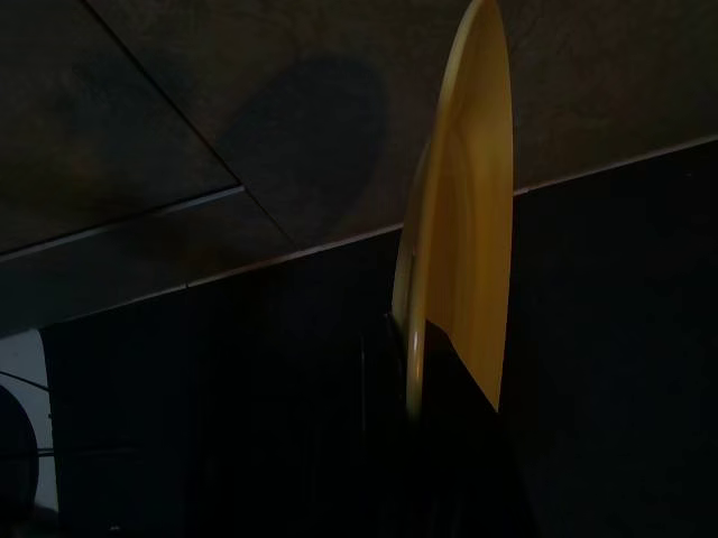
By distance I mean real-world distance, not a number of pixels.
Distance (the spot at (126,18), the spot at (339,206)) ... 0.344 meters
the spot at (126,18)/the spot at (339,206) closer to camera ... the spot at (126,18)
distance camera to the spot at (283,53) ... 0.265 meters
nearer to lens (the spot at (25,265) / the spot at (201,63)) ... the spot at (201,63)
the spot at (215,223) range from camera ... 0.486 meters
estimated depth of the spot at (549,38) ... 0.323 meters
